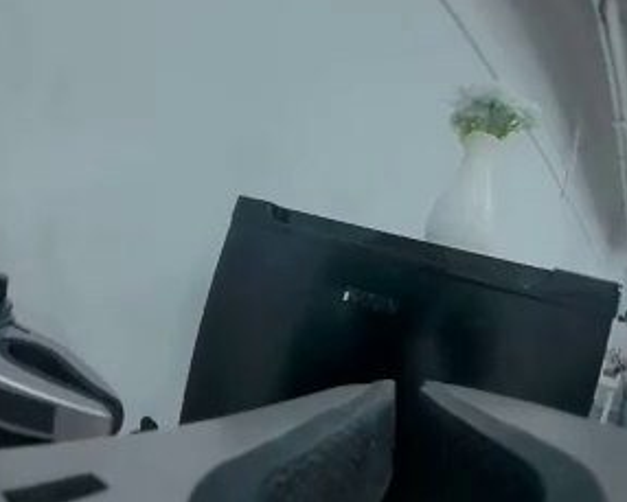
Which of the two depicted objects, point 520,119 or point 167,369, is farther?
point 167,369

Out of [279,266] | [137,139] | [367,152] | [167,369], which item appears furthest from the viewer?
[367,152]

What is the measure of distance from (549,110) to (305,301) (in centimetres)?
217.4

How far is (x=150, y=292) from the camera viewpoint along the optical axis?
0.625 m

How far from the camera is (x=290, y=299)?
0.338m

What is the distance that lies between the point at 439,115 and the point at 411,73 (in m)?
0.191

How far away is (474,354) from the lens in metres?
0.239

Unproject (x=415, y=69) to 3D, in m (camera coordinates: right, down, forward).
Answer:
(0.293, -0.567, 0.898)

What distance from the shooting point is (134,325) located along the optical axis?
24.27 inches

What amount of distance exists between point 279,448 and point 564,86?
2.783 m

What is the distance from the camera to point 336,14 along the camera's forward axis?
71.6cm

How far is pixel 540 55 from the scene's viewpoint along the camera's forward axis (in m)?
1.460

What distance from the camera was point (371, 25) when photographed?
78.0 centimetres

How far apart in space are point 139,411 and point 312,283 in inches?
21.60

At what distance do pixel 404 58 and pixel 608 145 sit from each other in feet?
11.052

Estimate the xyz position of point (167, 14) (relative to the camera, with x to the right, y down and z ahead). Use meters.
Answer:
(-0.295, -0.423, 0.534)

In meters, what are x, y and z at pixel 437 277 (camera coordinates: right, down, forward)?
(0.102, 0.023, 0.263)

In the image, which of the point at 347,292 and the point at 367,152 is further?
the point at 367,152

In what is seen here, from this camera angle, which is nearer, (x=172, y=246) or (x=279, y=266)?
(x=279, y=266)

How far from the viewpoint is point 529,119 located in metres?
0.389

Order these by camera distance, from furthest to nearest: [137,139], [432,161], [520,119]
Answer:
[432,161] > [137,139] > [520,119]

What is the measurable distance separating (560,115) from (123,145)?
2.491m

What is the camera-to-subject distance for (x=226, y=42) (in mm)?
606
